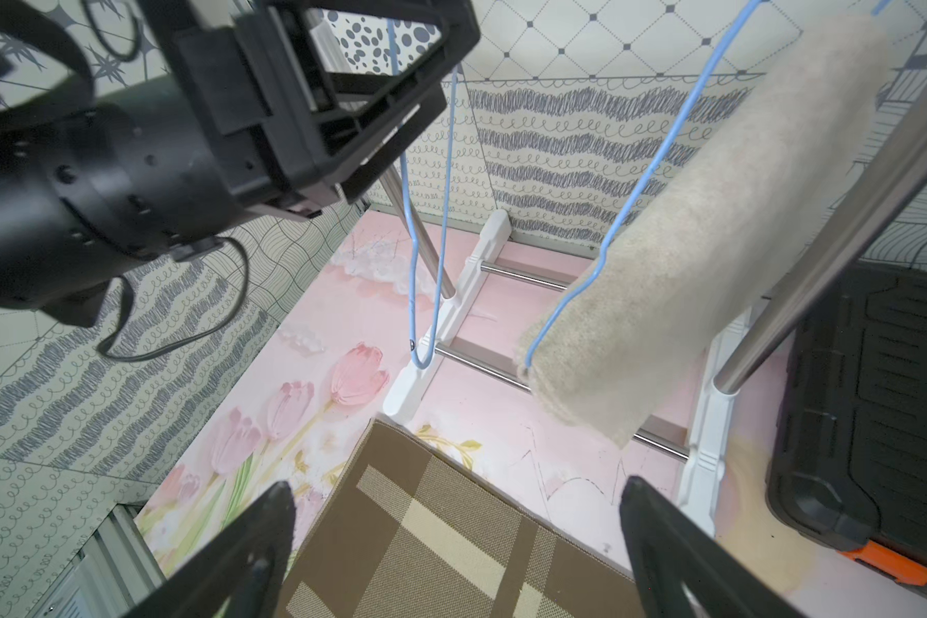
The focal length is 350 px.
Horizontally in the image, which side of the cloth at <724, 230> is the gripper on?

left

Horizontally in the frame, is the hand to the right or left of the black case at <861, 462>?

left

When the black case at <861, 462> is moved to the cloth at <724, 230>, is the motion up or down in the image?

up

